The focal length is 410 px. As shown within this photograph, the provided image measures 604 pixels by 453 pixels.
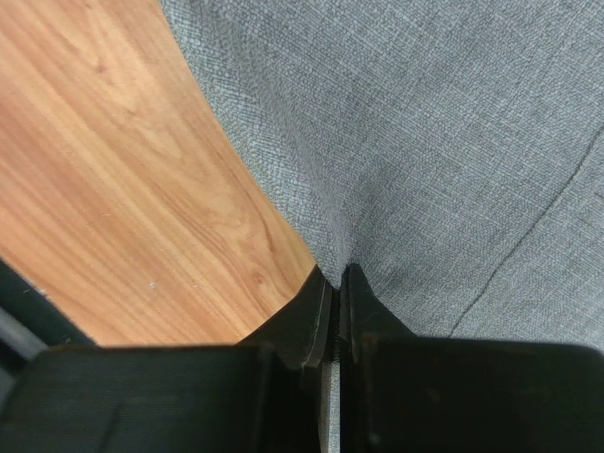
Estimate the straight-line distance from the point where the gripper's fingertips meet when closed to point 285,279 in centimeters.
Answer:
2.0

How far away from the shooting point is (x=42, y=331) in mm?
183

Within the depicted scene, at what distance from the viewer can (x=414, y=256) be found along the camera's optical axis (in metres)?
0.144

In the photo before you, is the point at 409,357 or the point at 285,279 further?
the point at 285,279

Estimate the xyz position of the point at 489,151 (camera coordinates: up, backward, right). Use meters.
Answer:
(0.025, -0.129, 0.062)

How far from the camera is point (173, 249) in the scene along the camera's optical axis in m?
0.156

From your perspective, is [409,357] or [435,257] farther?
[435,257]

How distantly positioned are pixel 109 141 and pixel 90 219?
31mm

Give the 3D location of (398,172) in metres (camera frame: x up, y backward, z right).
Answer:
(0.018, -0.133, 0.032)

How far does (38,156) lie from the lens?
0.479 feet

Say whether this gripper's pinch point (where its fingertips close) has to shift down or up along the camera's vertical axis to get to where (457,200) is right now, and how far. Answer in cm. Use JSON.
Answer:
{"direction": "up", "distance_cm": 2.6}

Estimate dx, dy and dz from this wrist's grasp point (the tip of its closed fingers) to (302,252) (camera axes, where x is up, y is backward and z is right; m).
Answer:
(0.007, -0.004, -0.011)

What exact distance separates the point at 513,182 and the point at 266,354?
0.123 meters

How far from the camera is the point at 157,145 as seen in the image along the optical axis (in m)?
0.142

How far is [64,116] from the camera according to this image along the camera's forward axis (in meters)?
0.140

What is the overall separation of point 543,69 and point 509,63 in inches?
0.44

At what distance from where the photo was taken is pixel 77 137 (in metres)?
0.142

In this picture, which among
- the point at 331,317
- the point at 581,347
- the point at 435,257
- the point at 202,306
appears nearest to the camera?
the point at 581,347

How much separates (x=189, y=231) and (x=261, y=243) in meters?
0.027

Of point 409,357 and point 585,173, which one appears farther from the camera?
point 585,173

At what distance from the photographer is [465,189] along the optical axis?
13.4 cm

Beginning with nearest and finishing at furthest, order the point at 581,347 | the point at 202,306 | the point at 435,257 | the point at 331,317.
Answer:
the point at 581,347 → the point at 331,317 → the point at 435,257 → the point at 202,306

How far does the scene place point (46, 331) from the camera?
0.597 feet

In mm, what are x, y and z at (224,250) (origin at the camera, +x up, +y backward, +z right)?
(-9, -155, -29)

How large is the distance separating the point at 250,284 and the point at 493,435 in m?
0.136

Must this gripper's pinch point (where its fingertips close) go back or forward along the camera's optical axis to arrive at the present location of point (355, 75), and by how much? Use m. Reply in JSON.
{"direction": "back", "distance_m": 0.026}
